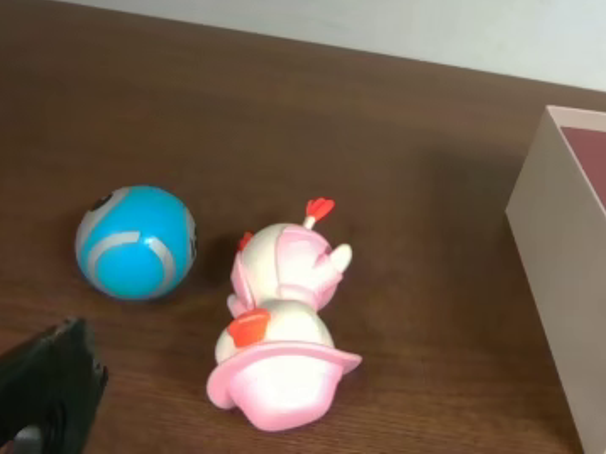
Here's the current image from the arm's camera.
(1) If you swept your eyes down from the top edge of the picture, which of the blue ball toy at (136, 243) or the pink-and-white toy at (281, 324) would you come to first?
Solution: the blue ball toy
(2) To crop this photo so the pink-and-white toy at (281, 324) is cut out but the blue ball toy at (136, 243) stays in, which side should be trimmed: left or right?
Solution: right
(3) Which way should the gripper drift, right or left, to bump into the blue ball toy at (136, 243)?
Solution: left
